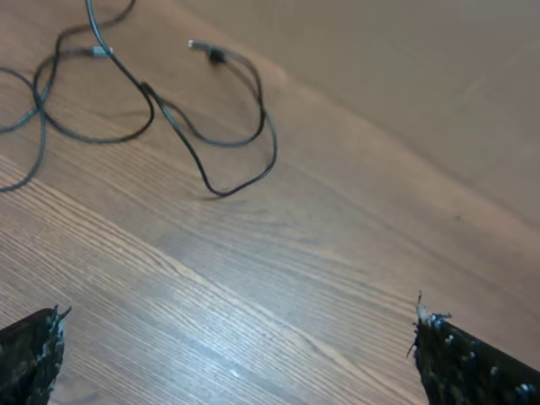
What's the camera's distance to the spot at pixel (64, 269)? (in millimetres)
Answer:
393mm
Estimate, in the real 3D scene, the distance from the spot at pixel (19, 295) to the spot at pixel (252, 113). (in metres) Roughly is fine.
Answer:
0.39m
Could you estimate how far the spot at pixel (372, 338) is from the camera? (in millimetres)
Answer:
494mm
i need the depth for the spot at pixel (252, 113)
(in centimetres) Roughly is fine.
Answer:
56cm
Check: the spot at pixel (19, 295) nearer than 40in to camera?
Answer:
yes
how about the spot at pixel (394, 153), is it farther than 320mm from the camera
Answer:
yes
